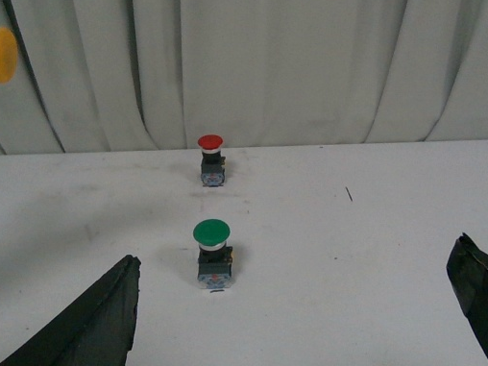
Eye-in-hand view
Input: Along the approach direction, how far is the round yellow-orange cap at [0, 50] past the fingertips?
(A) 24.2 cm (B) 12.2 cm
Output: (A)
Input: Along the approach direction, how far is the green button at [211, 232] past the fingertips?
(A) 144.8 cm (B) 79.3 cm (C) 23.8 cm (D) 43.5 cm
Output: (C)
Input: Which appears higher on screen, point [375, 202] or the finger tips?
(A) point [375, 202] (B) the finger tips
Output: (A)
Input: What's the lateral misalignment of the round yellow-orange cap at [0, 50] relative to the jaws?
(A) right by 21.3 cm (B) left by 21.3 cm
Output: (B)
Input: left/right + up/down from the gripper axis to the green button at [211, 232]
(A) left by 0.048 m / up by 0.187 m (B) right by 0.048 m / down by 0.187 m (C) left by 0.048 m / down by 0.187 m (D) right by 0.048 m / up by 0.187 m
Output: (C)
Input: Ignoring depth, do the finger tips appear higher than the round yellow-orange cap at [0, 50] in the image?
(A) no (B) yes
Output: (A)
